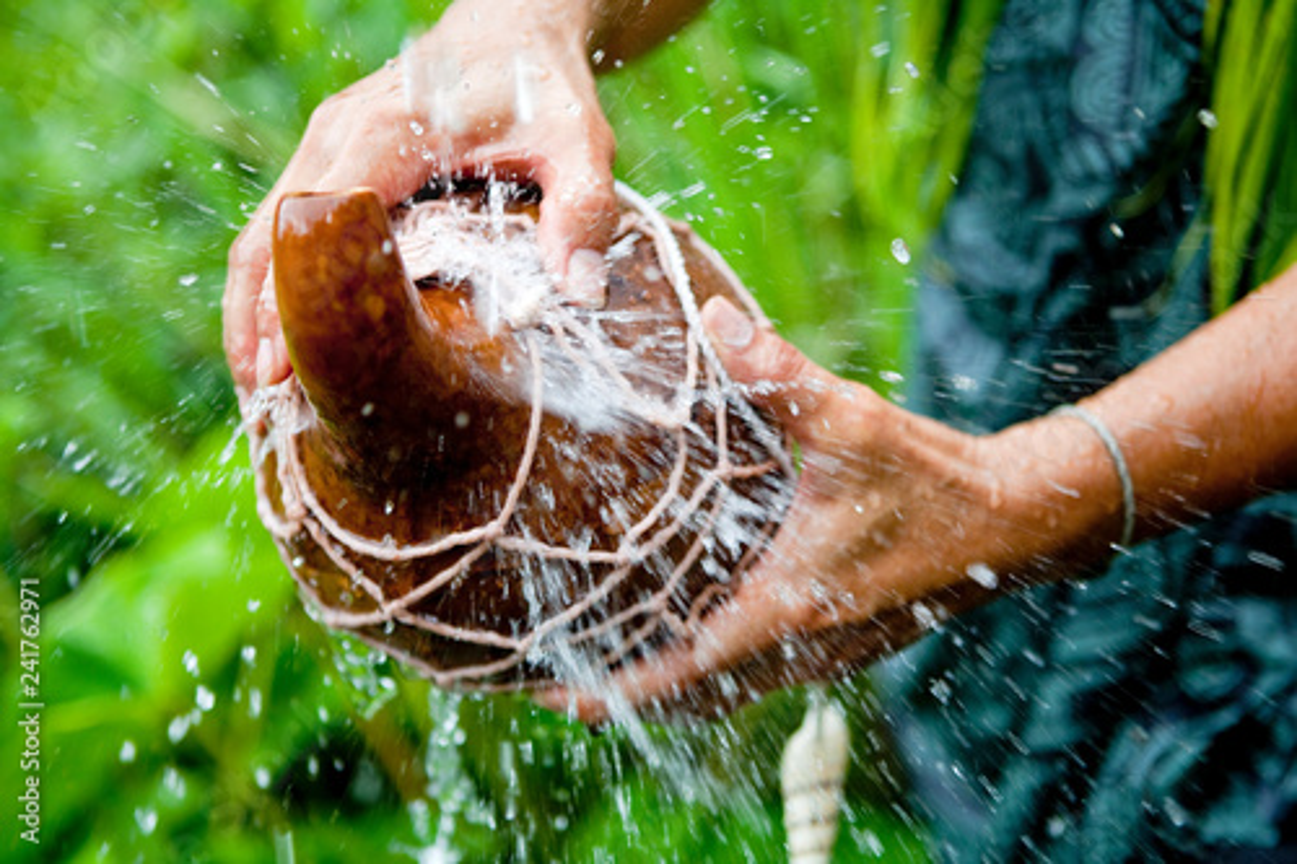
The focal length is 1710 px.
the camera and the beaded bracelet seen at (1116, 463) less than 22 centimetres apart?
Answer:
no
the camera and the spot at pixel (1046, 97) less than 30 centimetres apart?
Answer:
no
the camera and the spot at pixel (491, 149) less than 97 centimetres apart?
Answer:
yes
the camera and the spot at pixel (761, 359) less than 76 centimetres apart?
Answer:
yes
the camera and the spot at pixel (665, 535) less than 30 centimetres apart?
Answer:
no
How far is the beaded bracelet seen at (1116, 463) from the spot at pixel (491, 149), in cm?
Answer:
Just about 21.7 centimetres.
